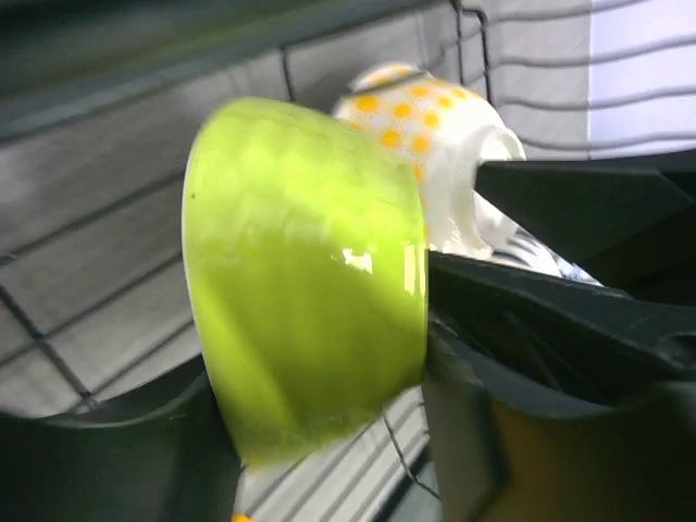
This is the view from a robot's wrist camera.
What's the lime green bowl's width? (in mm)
52 mm.
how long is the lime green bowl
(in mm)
84 mm.
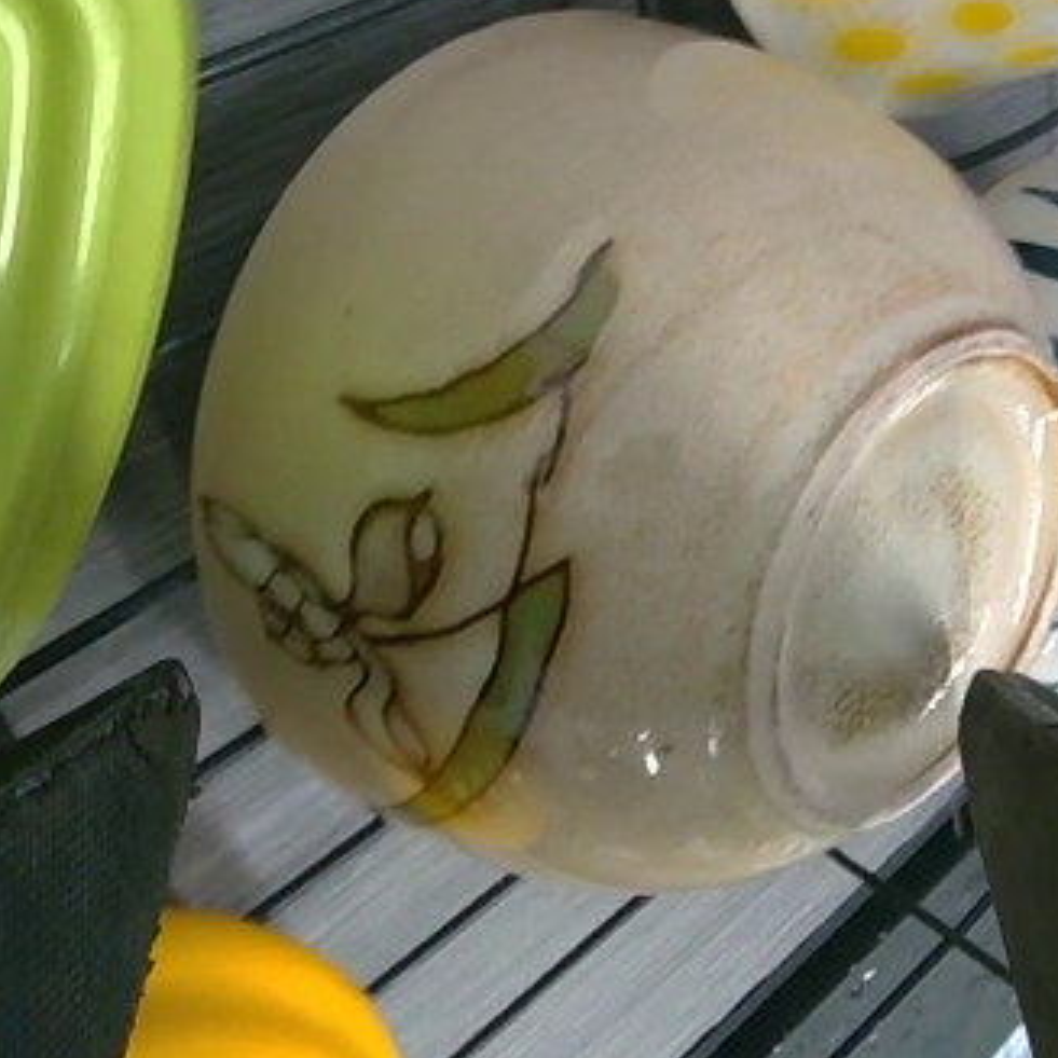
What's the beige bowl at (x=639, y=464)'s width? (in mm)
105 mm.
